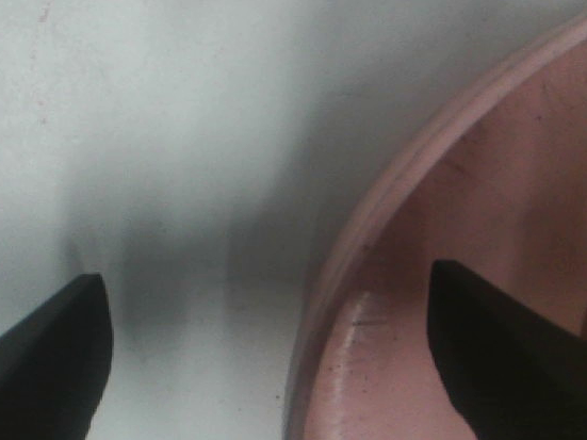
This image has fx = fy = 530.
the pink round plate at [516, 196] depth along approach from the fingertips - 0.8 cm
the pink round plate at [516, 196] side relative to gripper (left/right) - Right
